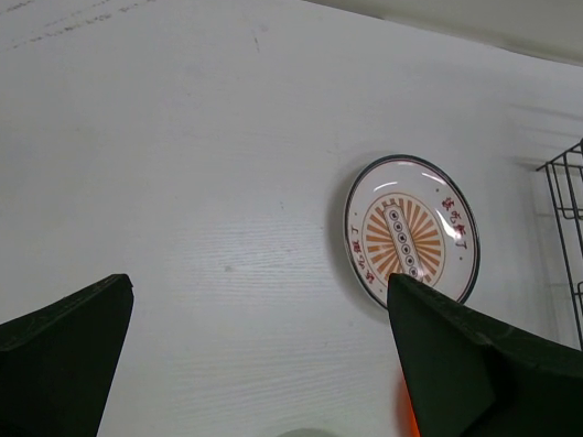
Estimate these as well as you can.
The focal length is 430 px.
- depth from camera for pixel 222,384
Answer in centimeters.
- Approx. 34.9 cm
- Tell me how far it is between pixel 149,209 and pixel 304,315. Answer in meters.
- Approx. 0.168 m
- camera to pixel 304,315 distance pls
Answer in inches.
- Approx. 15.6 in
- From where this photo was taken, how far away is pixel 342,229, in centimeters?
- Approx. 43.7 cm
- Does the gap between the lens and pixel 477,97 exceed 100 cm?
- No
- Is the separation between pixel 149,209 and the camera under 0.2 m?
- No
